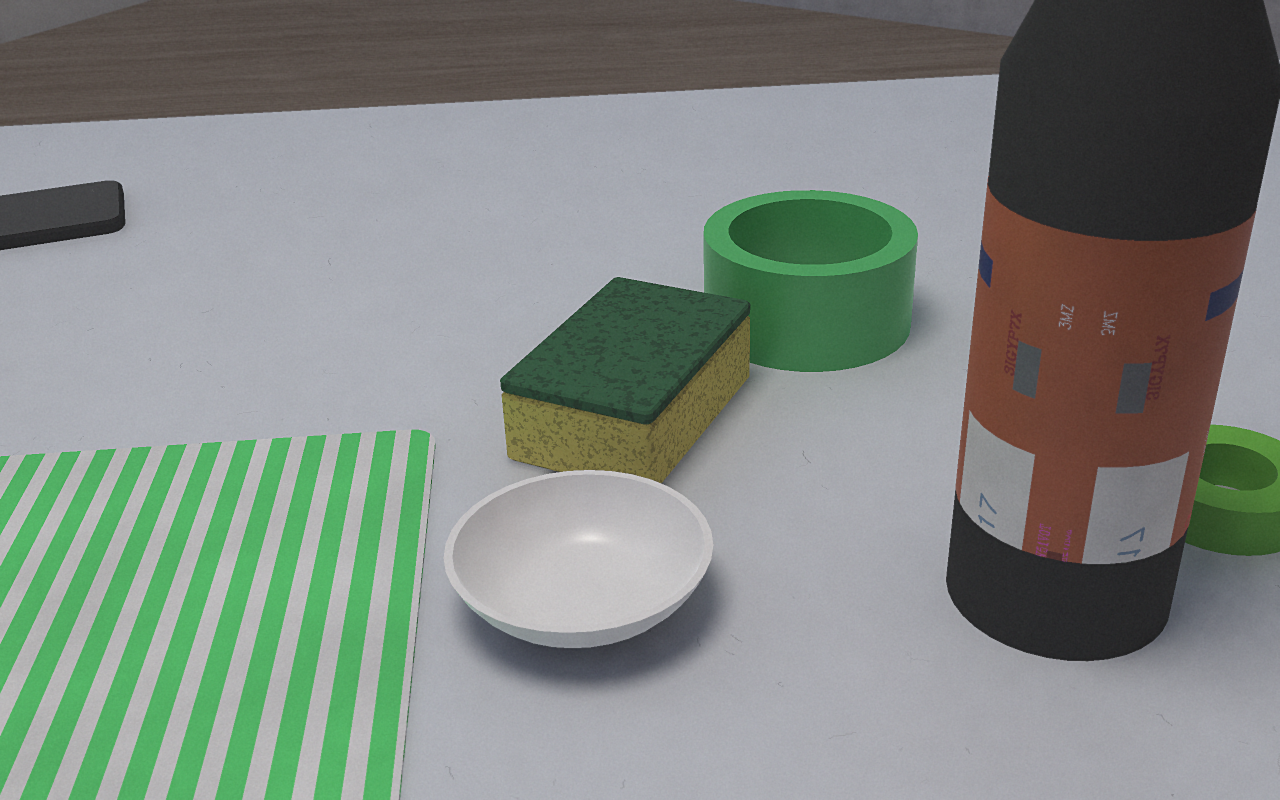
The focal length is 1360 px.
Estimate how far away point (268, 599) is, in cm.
48.5
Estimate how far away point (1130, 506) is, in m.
0.42
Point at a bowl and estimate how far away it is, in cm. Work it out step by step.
Pixel: (578, 557)
Endpoints: (444, 559), (710, 559)
Size in pixels = 710 − 444 = 266 px
Physical size ≈ 9.1 cm
Depth = focal length × physical size ÷ size in pixels = 1360 × 9.1 ÷ 266 = 46.5 cm
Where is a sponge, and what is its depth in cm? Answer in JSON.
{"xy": [627, 380], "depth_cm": 53.8}
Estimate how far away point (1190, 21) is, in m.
0.35
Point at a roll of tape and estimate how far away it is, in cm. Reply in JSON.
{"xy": [1237, 510], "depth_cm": 48.5}
